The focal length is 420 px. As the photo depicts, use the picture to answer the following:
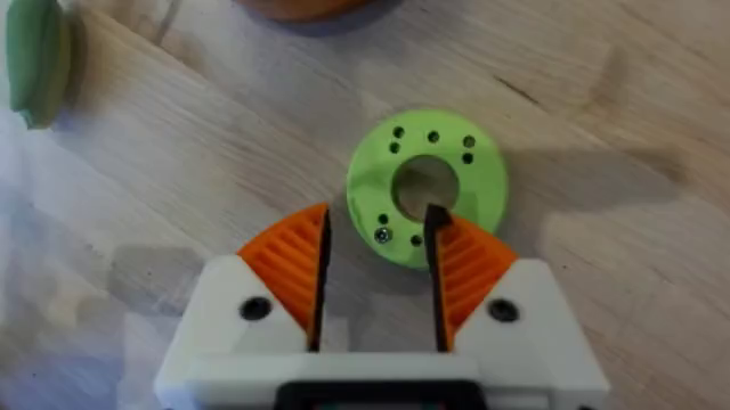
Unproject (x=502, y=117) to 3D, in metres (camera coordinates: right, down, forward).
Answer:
(0.076, -0.046, 0.238)

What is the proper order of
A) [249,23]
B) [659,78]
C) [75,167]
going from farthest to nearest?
[75,167]
[249,23]
[659,78]

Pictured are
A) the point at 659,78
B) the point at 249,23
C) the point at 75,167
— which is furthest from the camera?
the point at 75,167

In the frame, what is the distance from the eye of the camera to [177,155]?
0.270m

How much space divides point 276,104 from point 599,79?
0.187m

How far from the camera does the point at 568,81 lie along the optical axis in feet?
0.763

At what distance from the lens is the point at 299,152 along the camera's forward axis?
0.844ft

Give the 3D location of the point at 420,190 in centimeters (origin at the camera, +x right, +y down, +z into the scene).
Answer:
(3.0, -0.5, 24.6)

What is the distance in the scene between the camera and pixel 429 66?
0.244 m

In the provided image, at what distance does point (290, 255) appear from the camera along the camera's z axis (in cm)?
16.7

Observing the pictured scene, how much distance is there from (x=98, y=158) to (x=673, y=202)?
35.1cm

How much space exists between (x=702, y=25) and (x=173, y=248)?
33.2cm

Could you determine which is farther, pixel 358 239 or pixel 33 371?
pixel 33 371

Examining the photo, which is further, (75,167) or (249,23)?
(75,167)

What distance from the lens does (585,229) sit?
23.4cm

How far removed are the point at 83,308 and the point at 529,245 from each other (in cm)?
29.3

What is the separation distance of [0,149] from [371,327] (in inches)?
11.16

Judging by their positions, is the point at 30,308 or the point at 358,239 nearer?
the point at 358,239

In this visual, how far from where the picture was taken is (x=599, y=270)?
0.766 feet

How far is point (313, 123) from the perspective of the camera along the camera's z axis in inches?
10.05

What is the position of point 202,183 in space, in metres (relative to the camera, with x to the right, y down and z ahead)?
(-0.107, -0.009, 0.268)

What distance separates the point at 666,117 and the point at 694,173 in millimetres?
33

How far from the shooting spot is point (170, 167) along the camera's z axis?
0.271 metres
